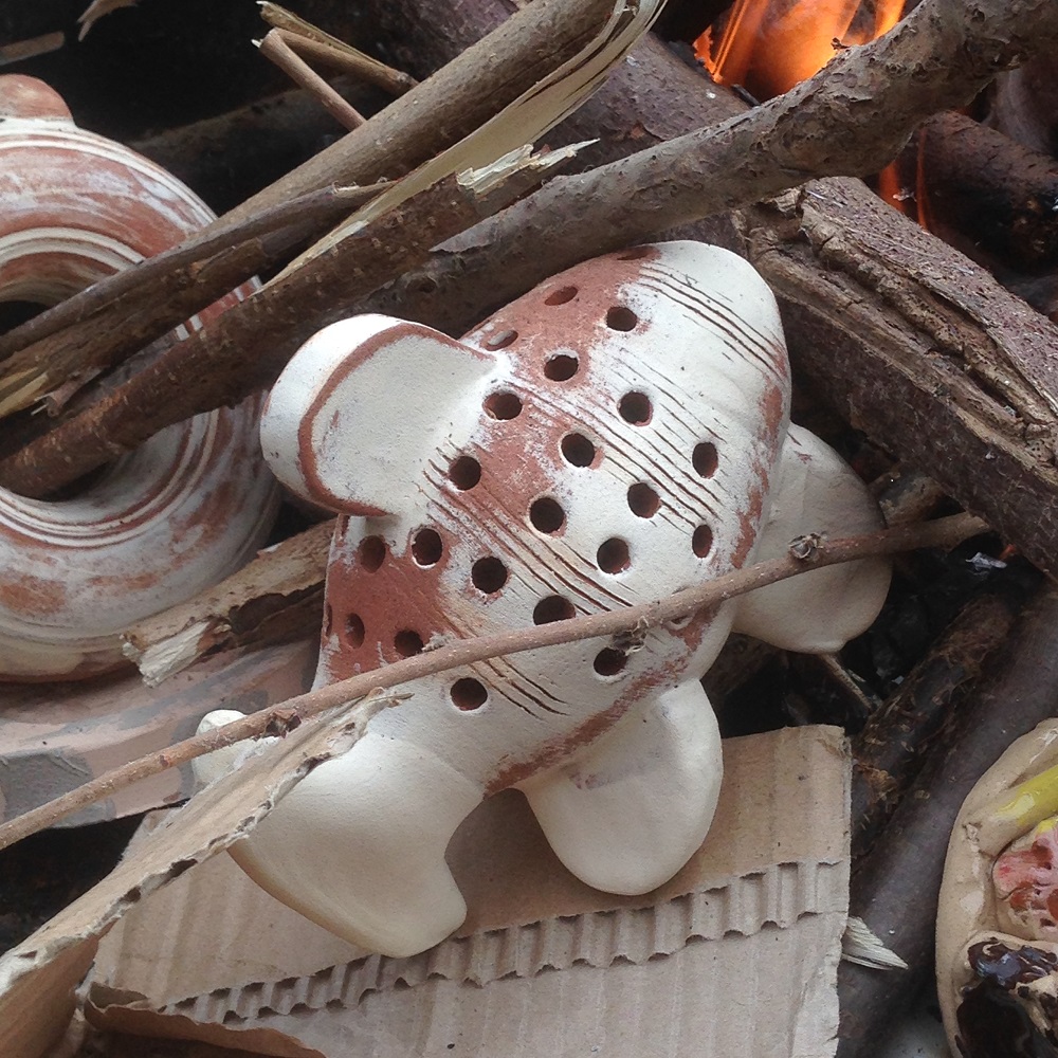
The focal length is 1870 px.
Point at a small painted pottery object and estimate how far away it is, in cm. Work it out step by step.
Pixel: (536, 539)
Edges: (357, 941), (711, 248)
Apparent size = √((711 − 357)² + (941 − 248)²) = 778 px
Physical size ≈ 19.1 cm
Depth = focal length × physical size / apparent size = 1870 × 19.1 / 778 = 45.9 cm
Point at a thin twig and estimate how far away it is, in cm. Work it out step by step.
Pixel: (309, 79)
Edges: (265, 37), (359, 127)
Apparent size = √((359 − 265)² + (127 − 37)²) = 130 px
Physical size ≈ 4.0 cm
Depth = focal length × physical size / apparent size = 1870 × 4.0 / 130 = 57.5 cm
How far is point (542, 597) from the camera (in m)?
0.447
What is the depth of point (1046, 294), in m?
0.594
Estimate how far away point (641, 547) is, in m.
0.450
